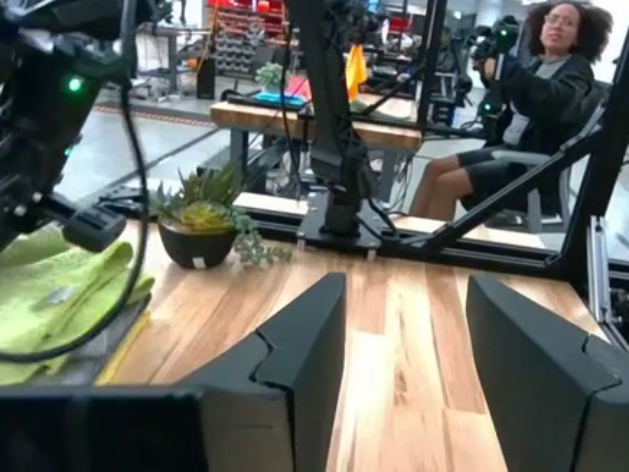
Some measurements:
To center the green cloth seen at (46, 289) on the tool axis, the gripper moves 303 mm to the left and 148 mm down.
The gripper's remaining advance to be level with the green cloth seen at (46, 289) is 270 mm.
